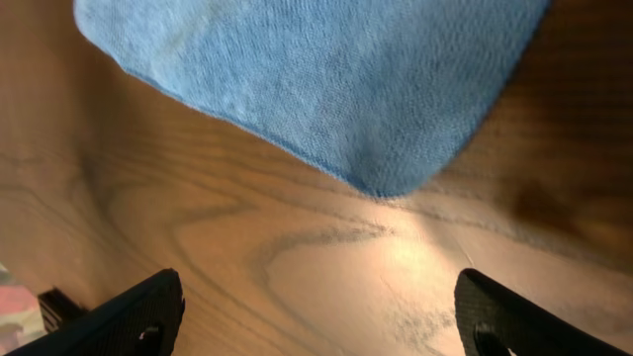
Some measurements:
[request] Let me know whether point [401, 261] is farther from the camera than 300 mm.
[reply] no
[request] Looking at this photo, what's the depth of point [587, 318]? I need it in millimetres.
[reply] 105 mm.
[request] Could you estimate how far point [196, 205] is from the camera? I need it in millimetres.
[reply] Around 218 mm.
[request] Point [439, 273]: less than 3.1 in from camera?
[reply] no
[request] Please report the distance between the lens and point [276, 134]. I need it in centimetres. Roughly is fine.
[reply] It's 16 cm away.
